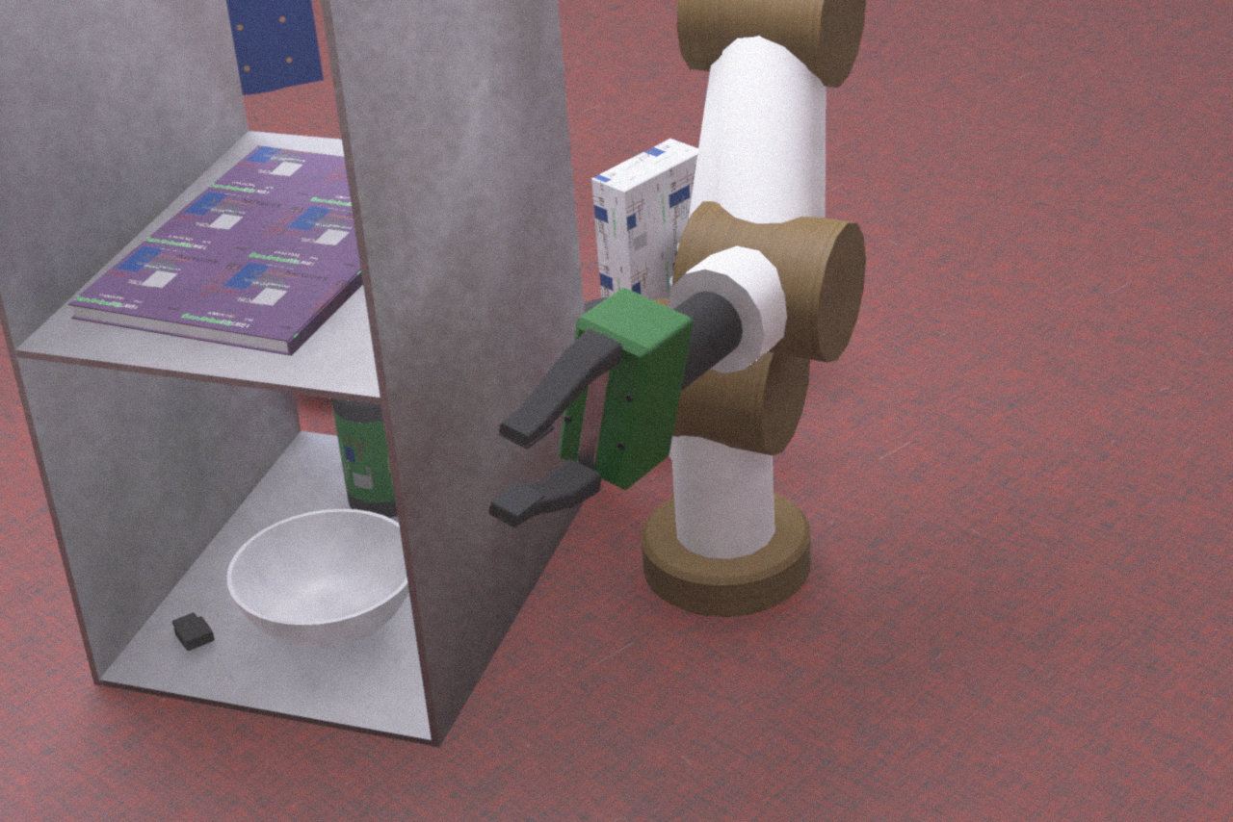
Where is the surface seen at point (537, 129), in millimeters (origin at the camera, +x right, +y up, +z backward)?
(-53, 189, -1431)

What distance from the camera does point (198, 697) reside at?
1451 mm

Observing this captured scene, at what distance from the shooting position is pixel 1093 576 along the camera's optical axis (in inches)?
59.30

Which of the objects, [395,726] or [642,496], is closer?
[395,726]

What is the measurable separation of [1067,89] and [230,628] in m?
1.11

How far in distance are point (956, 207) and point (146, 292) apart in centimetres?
88.4

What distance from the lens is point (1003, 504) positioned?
5.200 feet

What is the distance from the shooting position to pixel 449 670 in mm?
1399

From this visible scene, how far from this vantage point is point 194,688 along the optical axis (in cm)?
145.9

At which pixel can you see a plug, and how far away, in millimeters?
[193,631], 1497 millimeters

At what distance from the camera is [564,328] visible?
5.033 feet

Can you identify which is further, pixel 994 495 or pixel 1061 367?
pixel 1061 367

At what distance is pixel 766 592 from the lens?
4.871 feet

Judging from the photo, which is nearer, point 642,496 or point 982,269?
point 642,496

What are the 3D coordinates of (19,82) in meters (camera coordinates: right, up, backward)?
(-0.363, 0.200, -1.300)

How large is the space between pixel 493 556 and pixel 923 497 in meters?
0.35

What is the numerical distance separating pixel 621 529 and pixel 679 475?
0.421ft

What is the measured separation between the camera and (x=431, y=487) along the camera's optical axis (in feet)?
4.37
